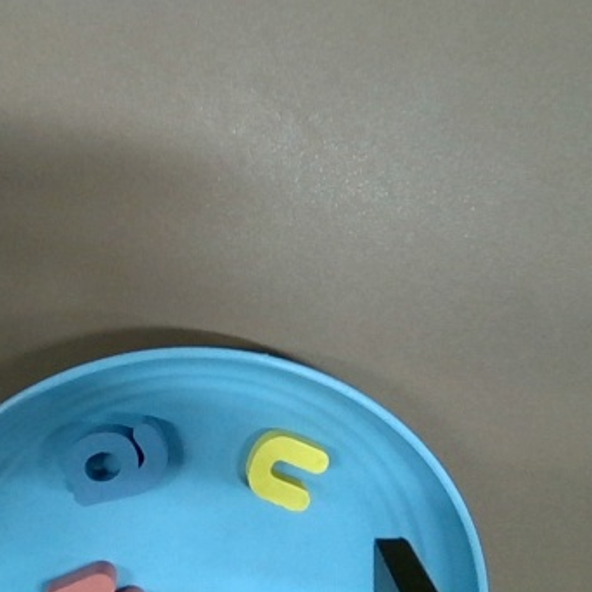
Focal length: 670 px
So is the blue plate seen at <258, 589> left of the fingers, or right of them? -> right
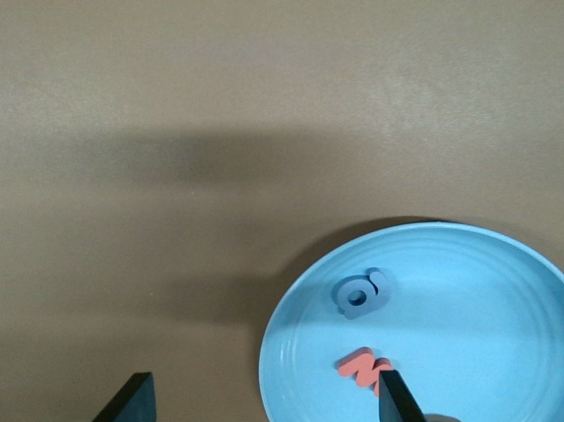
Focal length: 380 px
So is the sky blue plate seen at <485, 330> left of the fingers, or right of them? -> right
